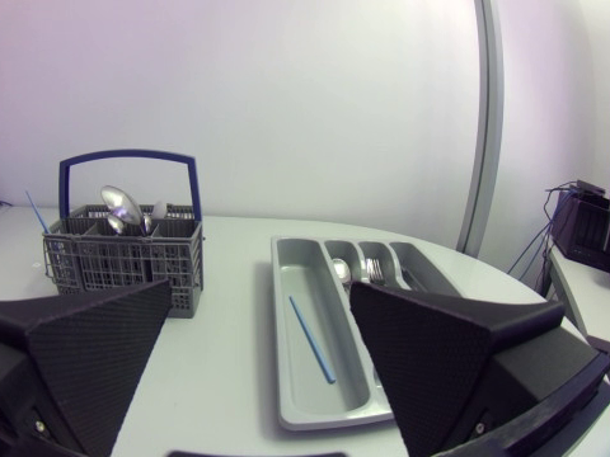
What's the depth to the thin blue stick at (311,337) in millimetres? 349
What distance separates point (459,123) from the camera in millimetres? 820
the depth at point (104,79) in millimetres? 601
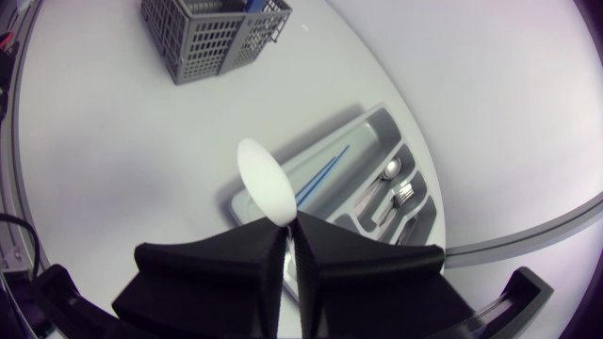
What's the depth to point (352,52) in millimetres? 541
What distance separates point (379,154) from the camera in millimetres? 380
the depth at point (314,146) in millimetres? 270
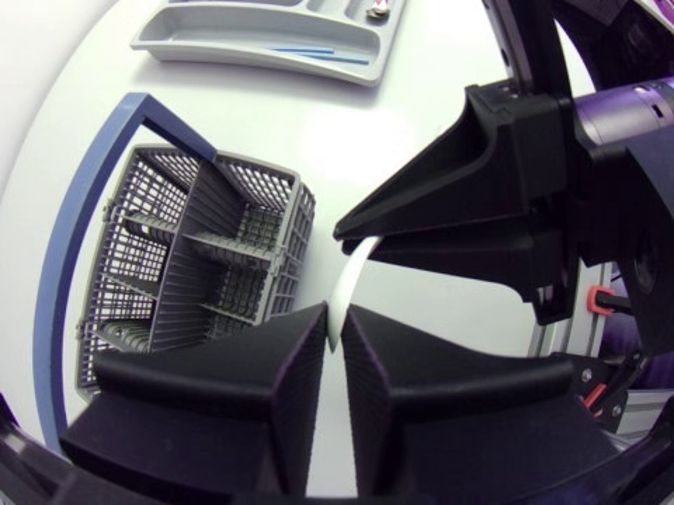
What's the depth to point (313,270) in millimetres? 311
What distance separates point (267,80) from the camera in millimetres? 347
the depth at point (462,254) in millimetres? 110
